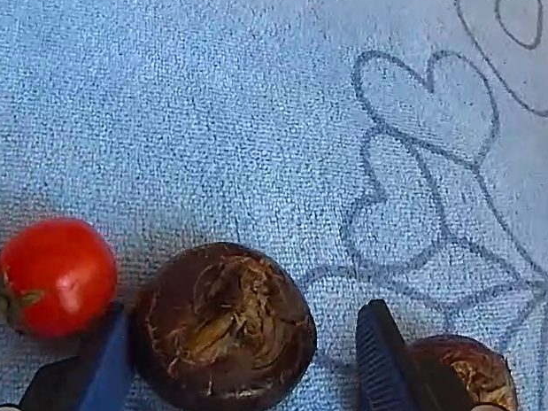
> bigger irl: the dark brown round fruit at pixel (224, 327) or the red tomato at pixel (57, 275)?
the dark brown round fruit
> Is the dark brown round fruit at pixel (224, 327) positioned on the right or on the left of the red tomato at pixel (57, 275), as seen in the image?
right
